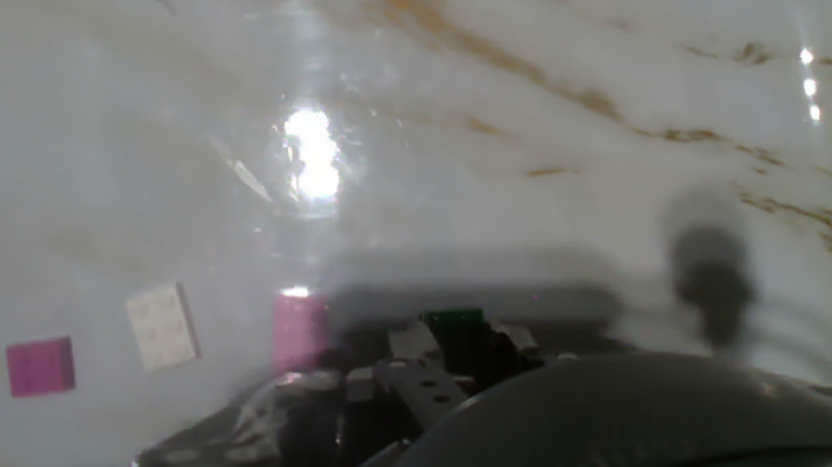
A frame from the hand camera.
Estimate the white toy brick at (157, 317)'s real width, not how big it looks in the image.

1.5 cm

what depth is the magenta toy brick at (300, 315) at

22.1 cm

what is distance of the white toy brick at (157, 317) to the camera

21.9 cm

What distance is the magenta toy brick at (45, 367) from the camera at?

21.9 cm

